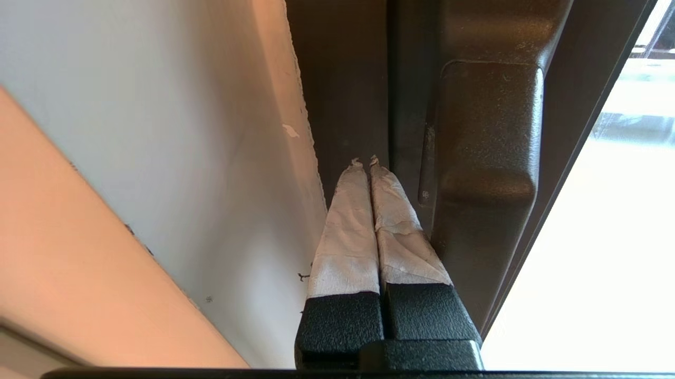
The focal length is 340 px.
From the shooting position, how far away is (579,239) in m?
1.21

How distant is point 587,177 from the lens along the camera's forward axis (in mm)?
1379

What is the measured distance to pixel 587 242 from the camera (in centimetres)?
120.0

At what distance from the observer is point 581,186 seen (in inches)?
53.07

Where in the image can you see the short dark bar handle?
(488, 157)

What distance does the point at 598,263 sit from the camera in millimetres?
1136

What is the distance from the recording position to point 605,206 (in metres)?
1.27

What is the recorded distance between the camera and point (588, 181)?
53.70 inches

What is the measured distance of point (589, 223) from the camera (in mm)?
1249
